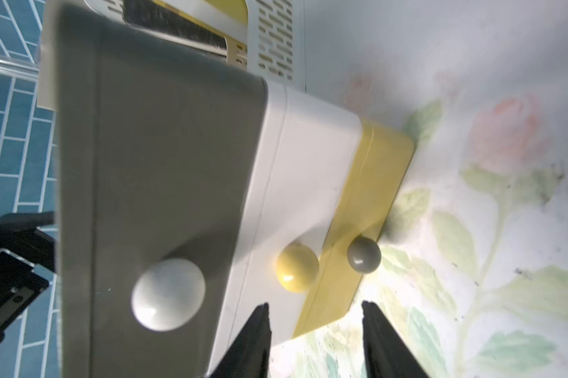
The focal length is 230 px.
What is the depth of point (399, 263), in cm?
20.9
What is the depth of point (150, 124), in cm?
8.9
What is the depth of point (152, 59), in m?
0.083
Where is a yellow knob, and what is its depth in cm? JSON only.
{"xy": [297, 267], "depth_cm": 14.5}
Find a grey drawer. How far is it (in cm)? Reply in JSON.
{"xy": [158, 166], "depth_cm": 9.6}
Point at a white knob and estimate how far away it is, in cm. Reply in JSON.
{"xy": [168, 293], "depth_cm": 10.0}
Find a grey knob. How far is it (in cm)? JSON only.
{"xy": [364, 255], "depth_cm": 18.8}
